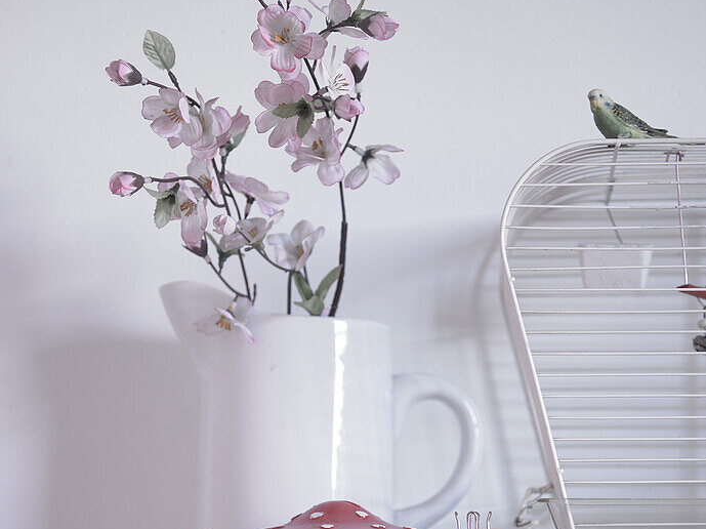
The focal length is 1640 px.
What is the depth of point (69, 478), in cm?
145.1
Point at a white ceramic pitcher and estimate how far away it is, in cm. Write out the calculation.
Location: (304, 416)
Edges: (171, 324), (469, 482)
Apparent size = sqrt((469 - 171)**2 + (482 - 324)**2) = 337 px
True size ~ 26.4 cm
Distance = focal length * true size / apparent size = 1640 * 26.4 / 337 = 128.5 cm
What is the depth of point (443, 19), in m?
1.485
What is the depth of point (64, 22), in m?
1.498
